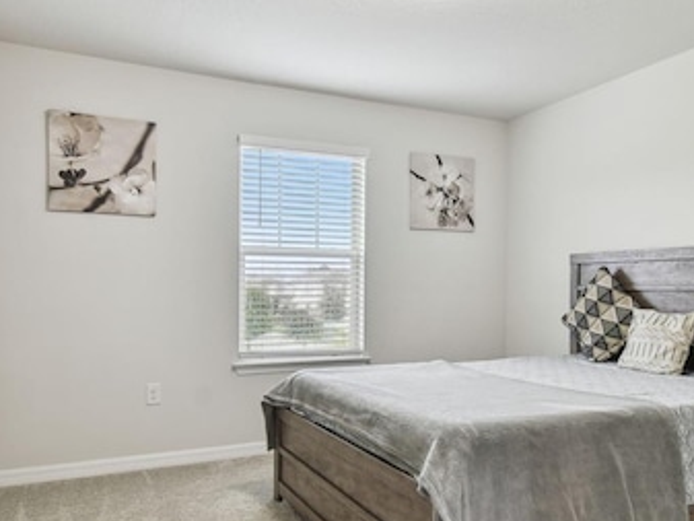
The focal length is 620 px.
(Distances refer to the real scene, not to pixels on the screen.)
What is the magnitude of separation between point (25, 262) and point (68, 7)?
1.37 metres

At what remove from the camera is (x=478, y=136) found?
4.79 meters

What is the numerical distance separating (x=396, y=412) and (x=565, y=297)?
102 inches

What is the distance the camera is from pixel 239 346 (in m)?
3.94

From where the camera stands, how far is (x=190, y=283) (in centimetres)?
384

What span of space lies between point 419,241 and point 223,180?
1.48m

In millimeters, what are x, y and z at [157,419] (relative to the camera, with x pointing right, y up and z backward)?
(-1139, -963, -3703)

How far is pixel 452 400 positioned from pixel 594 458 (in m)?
0.52

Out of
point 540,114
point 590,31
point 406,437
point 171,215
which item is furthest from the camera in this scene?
point 540,114

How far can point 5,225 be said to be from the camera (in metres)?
3.42

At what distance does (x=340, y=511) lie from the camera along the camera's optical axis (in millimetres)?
2325

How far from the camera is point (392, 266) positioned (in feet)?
14.5

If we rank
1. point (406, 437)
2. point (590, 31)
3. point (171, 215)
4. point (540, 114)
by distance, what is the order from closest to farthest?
1. point (406, 437)
2. point (590, 31)
3. point (171, 215)
4. point (540, 114)

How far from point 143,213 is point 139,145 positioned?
0.40 metres

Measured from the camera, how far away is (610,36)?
3.27m

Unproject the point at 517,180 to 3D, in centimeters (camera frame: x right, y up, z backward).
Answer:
(133, 61, -478)

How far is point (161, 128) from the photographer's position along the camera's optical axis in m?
3.79

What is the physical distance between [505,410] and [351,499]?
27.1 inches

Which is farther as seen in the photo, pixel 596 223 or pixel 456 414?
pixel 596 223

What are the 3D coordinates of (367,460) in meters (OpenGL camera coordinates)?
(0.08, -0.71, -2.14)

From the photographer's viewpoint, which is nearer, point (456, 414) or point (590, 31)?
point (456, 414)

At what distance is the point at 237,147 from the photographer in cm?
400
